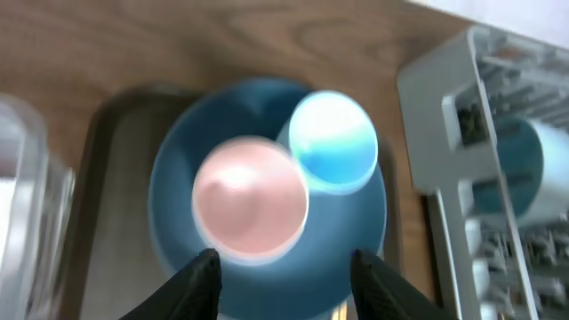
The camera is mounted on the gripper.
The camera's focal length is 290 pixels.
### dist the plate located at [173, 178] to the spot at pixel [273, 25]?
A. 0.704 meters B. 0.118 meters C. 0.388 meters D. 0.214 meters
D. 0.214 meters

### dist the spot at pixel [461, 53] to the spot at pixel [173, 84]?
A. 0.058 meters B. 0.171 meters C. 0.099 meters D. 0.294 meters
D. 0.294 meters

### dist the spot at pixel [140, 87] to the spot at pixel [128, 220]?
A. 0.117 meters B. 0.190 meters
A. 0.117 meters

### dist the spot at pixel [470, 175] to the spot at pixel [152, 49]?
A. 0.195 meters B. 0.334 meters
B. 0.334 meters

